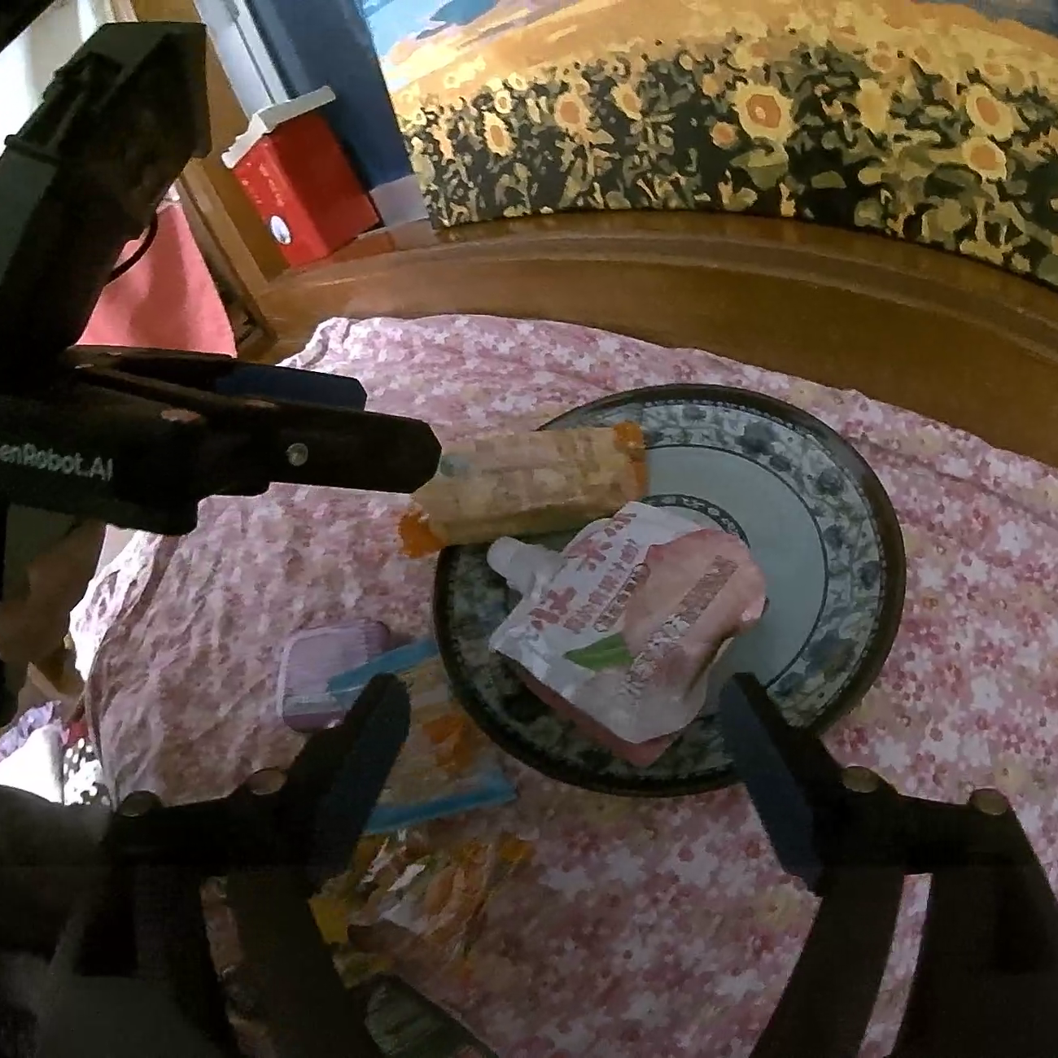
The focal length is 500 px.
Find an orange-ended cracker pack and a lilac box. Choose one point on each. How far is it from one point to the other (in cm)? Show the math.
Orange-ended cracker pack: at (534, 489), depth ≈ 19.4 cm
Lilac box: at (322, 676), depth ≈ 17.8 cm
Offset across the image ≈ 11.3 cm
Depth offset = 19.4 - 17.8 = 1.6 cm
Distance = √(offset across the image² + depth offset²) = √(11.3² + 1.6²) = 11.4 cm
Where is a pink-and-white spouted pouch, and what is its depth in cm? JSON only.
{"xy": [631, 627], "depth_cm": 13.7}
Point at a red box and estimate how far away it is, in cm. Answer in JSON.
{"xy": [306, 196], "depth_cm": 41.5}
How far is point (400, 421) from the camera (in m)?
0.113
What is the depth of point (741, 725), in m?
0.094
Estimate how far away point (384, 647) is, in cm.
18.3
